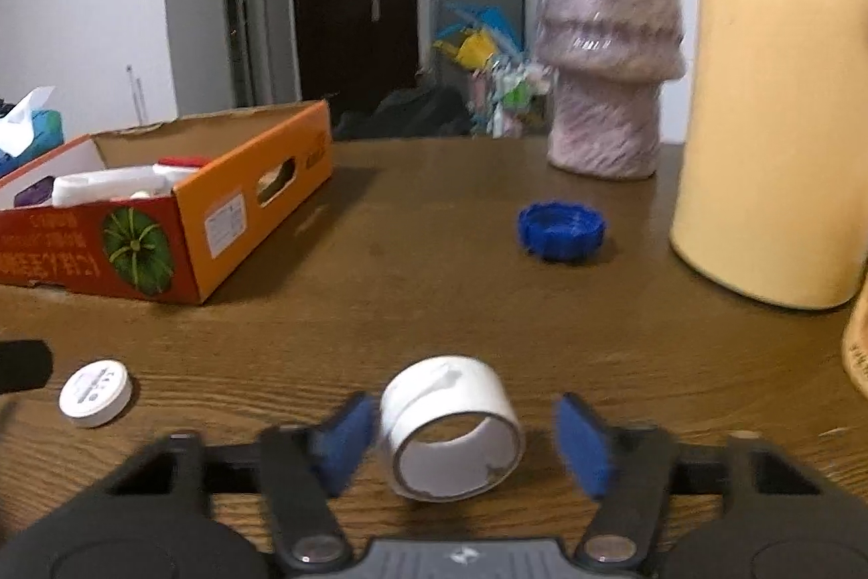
To get the yellow thermos jug sharp after focusing on the blue cap near (562, 230), would the focus have to move closer in?
[A] no [B] yes

[B] yes

Facing the camera, which way do I nudge the blue cap near (562, 230) so it gets nearer the yellow thermos jug, my right or left?
[A] right [B] left

[B] left

If a vertical crop line were drawn between the yellow thermos jug and the blue cap near (562, 230), which side, right or left, should you keep to retain the blue cap near (562, 230)?
[A] right [B] left

[B] left

Sweeping your gaze down the frame from its upper edge, which would you notice first, the blue cap near (562, 230) or the yellow thermos jug?
[A] the blue cap [B] the yellow thermos jug

[B] the yellow thermos jug

Taking image rows numbered from the bottom, is the row of the yellow thermos jug minus the row of the blue cap near (562, 230) positive or negative?
[A] positive [B] negative

[A] positive

If the camera moved only as far as the yellow thermos jug is away, would it still fall short of the blue cap near (562, 230)?
[A] no [B] yes

[B] yes

